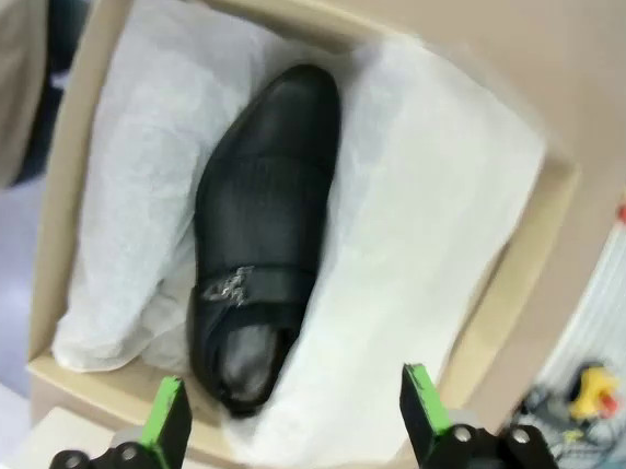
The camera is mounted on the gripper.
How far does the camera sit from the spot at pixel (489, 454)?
About 8.6 cm

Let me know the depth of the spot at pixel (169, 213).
About 28.9 cm

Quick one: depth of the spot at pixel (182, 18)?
About 25.1 cm

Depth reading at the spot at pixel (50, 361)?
About 29.4 cm

